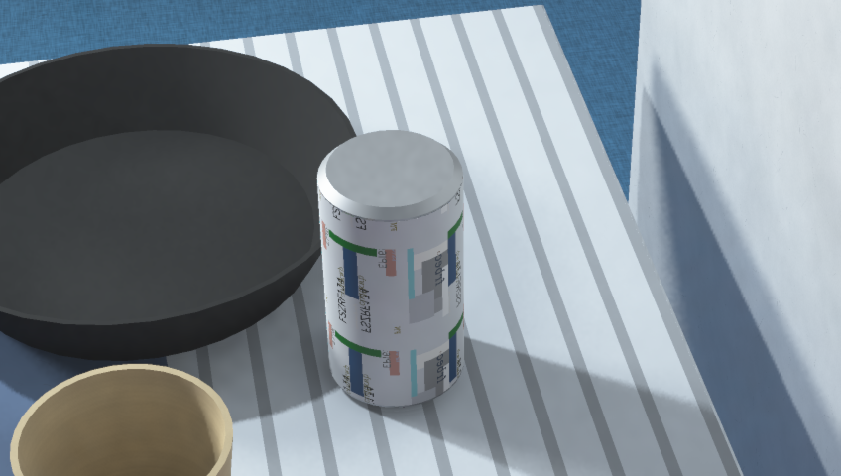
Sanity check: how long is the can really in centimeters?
13.3 cm
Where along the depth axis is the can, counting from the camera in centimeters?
85.8 cm
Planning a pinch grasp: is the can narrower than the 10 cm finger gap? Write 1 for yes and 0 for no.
1
